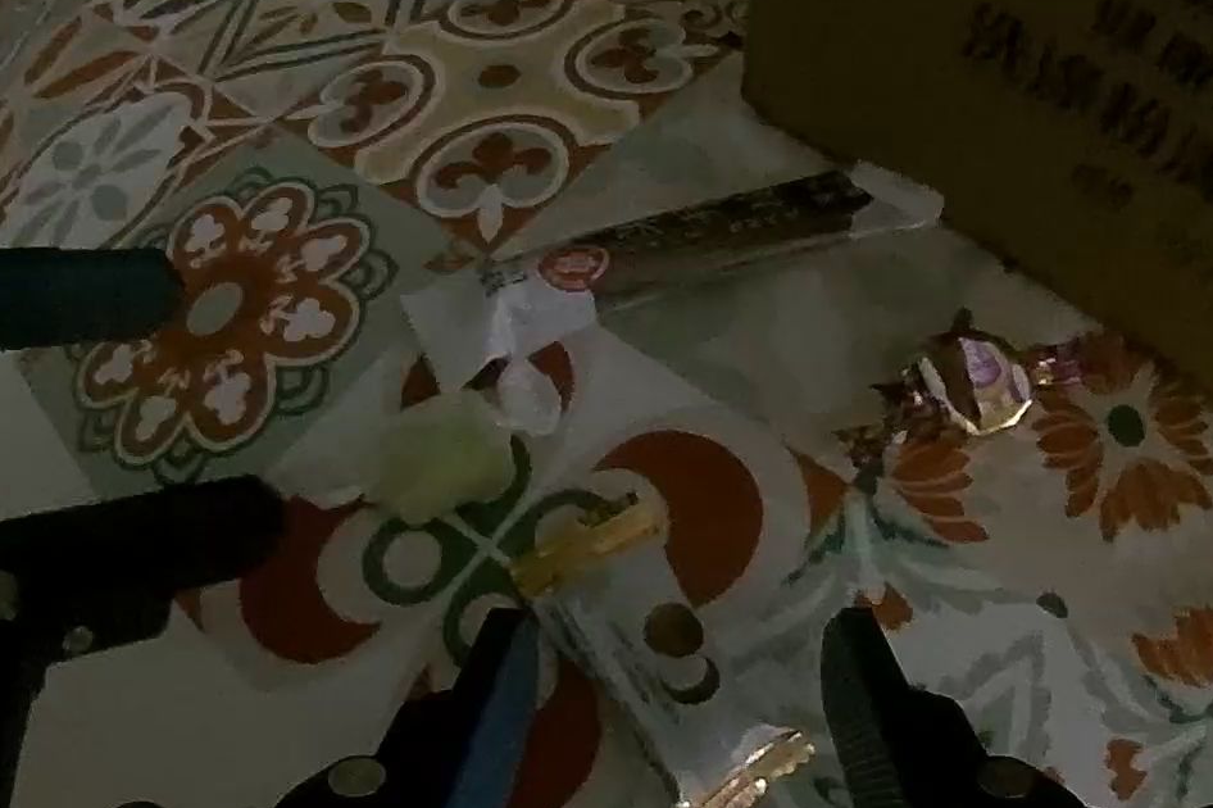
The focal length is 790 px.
If the two objects switched spots, which would shift right in the camera's view, the pale green wrapped candy near x=444, y=459 or the long dark snack bar?

the pale green wrapped candy

Suppose a light puff of air blows the long dark snack bar slightly toward the camera's right. Do the long dark snack bar and the pale green wrapped candy near x=444, y=459 end up further apart or closer together?

further apart

